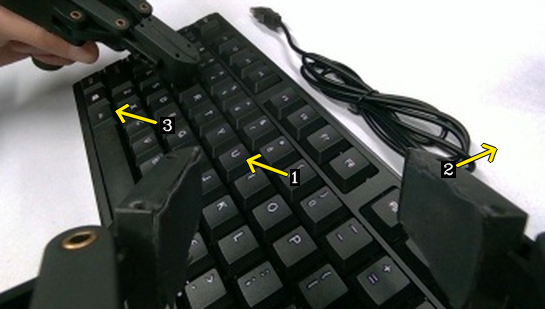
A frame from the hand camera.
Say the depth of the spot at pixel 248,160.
The camera is 17.1 cm from the spot at pixel 248,160.
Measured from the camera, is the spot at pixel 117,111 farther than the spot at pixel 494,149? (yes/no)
Yes.
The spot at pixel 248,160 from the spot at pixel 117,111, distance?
Approximately 10.9 cm.
